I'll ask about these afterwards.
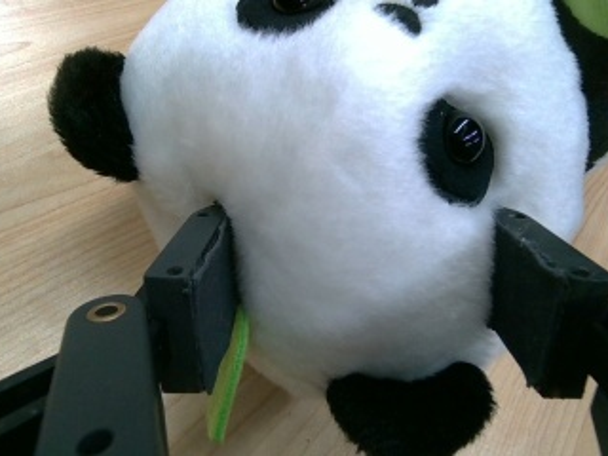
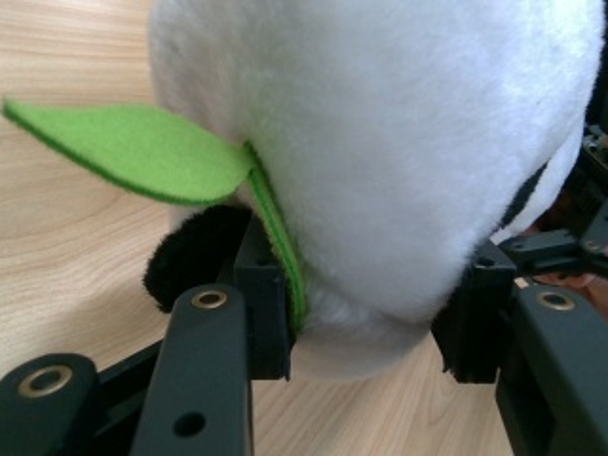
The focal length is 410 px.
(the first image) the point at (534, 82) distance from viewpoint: 82 mm
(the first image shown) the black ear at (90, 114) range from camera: 96 mm
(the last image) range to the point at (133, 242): 215 mm
